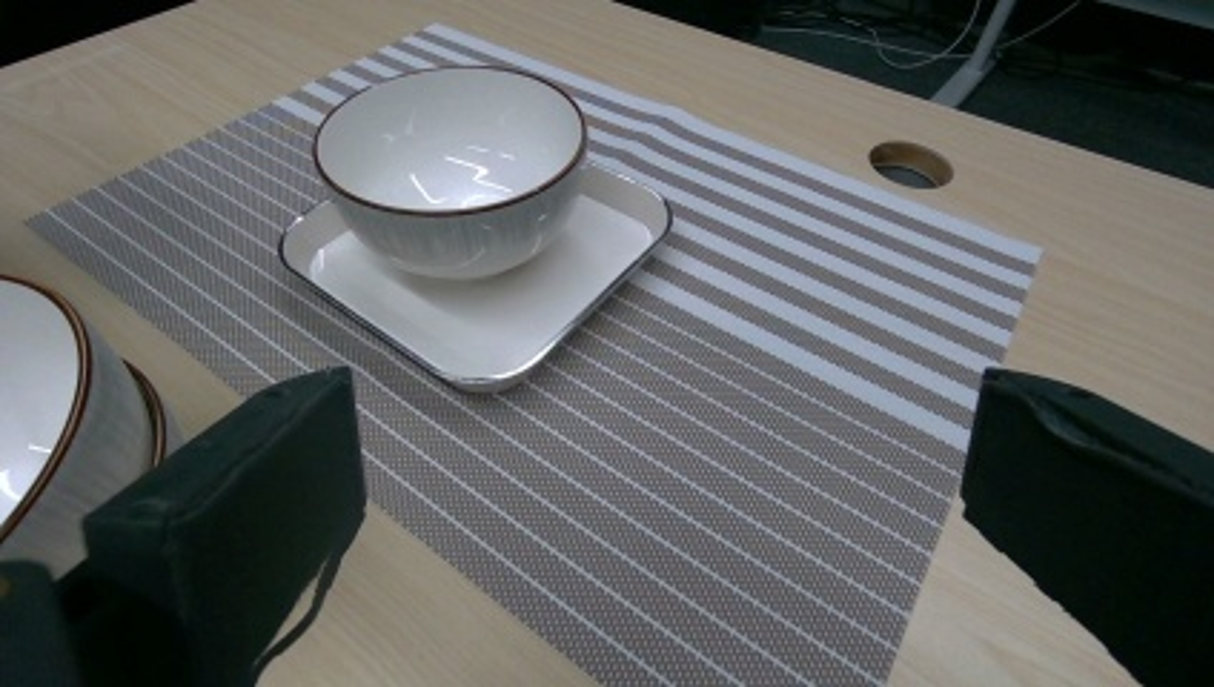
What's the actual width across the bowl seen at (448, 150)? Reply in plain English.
I'd estimate 110 mm.
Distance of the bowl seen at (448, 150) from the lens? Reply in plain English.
It's 307 mm away.
